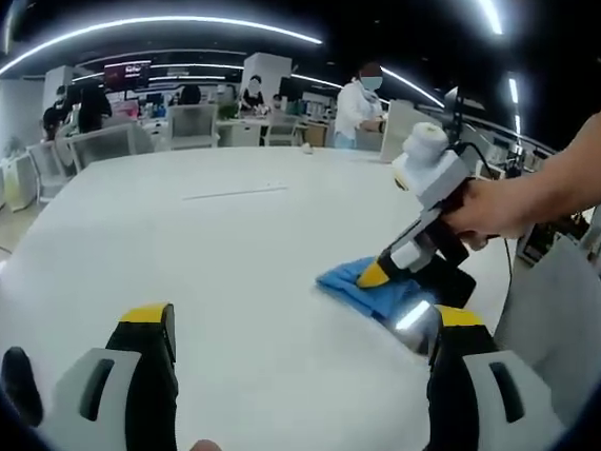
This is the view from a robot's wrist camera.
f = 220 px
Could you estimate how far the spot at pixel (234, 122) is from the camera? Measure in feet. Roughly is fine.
7 ft
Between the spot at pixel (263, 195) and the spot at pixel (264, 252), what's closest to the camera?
The spot at pixel (264, 252)
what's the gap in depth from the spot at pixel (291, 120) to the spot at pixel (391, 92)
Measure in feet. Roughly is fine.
4 ft
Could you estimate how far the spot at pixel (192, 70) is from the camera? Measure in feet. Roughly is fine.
10 ft
